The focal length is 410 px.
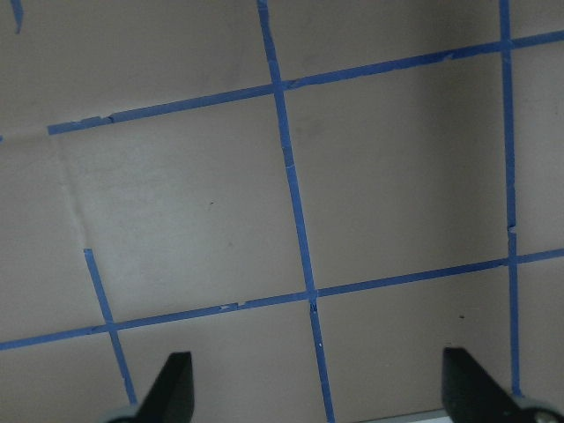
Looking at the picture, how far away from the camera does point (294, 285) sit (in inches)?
19.11

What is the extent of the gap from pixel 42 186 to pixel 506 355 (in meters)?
0.588

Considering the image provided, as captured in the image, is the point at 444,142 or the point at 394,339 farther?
the point at 394,339

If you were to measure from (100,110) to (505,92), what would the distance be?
42.8cm

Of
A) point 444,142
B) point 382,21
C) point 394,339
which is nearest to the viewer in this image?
point 382,21

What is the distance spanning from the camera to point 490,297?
491 mm

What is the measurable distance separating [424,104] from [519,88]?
100 millimetres

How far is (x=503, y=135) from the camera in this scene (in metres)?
0.441

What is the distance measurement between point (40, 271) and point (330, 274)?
1.116 feet

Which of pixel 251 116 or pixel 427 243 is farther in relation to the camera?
pixel 427 243

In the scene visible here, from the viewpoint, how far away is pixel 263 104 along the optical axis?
0.432 m

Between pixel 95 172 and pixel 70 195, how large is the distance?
0.041m

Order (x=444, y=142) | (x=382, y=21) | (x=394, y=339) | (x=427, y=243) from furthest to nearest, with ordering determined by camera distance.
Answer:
(x=394, y=339) > (x=427, y=243) > (x=444, y=142) > (x=382, y=21)

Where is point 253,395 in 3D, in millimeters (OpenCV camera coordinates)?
(-39, 235, 524)

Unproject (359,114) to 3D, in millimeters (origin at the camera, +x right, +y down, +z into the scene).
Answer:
(80, -104, 435)

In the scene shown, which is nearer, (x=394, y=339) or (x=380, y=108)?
(x=380, y=108)

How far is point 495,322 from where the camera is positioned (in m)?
0.500

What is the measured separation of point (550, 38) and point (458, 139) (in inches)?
5.23

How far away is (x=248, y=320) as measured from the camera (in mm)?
497

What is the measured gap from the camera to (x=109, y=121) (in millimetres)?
436

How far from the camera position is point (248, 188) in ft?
1.494

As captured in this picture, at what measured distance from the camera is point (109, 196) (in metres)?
0.457

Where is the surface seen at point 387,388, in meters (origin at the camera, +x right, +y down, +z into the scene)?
(0.132, 0.226, 0.523)
